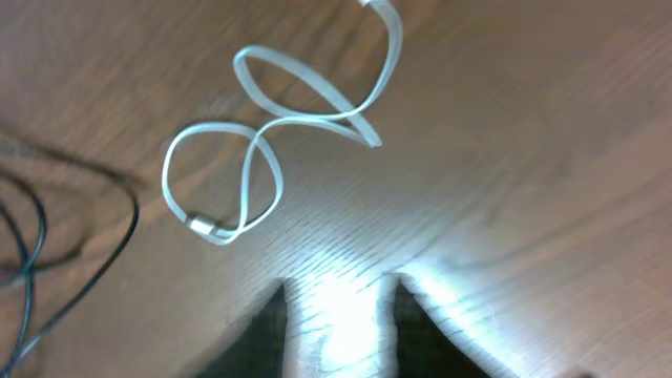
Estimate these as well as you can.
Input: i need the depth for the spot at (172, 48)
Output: 27.6 cm
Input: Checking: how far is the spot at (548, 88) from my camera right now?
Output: 28.1 cm
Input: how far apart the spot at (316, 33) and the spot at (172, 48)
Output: 11.8 cm
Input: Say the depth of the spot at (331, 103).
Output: 28.5 cm
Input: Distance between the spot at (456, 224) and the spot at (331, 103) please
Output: 15.4 cm
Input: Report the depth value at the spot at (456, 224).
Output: 30.7 cm
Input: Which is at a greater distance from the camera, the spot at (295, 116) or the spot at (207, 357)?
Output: the spot at (207, 357)
